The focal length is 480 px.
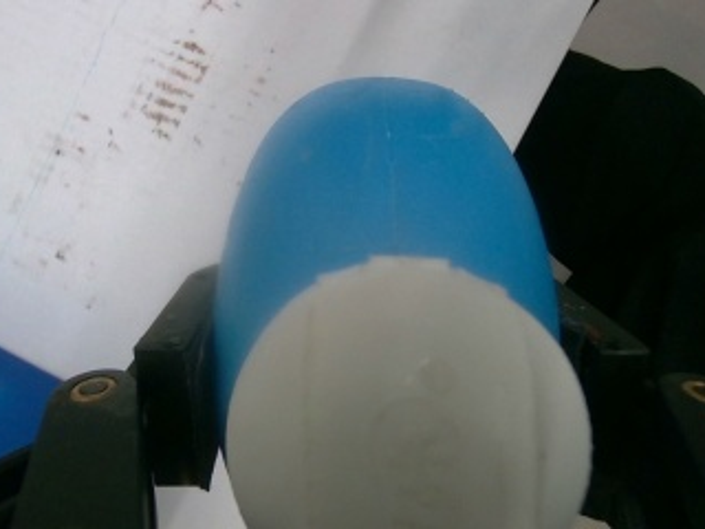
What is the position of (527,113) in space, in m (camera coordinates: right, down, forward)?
(0.125, -0.108, 0.351)

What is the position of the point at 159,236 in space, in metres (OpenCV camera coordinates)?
(-0.141, -0.020, 0.340)

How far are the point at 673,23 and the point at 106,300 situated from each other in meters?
1.182

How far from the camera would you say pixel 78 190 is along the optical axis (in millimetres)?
336

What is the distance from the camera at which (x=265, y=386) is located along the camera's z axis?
5.5 cm

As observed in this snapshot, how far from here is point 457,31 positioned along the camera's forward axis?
347mm

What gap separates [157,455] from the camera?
69 millimetres

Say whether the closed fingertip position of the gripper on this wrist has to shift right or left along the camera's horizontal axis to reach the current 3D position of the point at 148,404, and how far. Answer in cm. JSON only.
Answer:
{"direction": "left", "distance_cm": 3.1}

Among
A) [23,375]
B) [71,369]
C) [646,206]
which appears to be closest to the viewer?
[23,375]

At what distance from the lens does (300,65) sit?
0.342 metres

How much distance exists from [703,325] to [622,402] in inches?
13.80

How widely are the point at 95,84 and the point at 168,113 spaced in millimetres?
58

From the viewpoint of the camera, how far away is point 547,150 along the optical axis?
0.443 metres

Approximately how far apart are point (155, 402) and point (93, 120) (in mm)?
337

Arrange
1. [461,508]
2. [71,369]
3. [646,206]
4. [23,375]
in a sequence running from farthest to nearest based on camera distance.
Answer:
[646,206], [71,369], [23,375], [461,508]

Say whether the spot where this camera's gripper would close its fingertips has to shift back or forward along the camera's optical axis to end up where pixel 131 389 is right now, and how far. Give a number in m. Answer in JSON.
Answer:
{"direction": "back", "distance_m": 0.049}

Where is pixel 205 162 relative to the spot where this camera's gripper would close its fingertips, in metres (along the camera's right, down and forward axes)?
(-0.108, -0.082, 0.227)

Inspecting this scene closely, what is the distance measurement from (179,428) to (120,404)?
1.0 cm

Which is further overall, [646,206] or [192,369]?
[646,206]

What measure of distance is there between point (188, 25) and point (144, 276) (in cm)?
18.5

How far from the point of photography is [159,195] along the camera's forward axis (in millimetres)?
340

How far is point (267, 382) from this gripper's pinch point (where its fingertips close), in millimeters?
60

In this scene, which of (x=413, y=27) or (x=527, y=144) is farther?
(x=527, y=144)

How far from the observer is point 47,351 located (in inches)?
13.33

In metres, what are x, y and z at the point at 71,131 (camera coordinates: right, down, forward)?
(-0.206, -0.098, 0.335)

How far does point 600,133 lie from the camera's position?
435 mm

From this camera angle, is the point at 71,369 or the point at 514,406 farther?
the point at 71,369
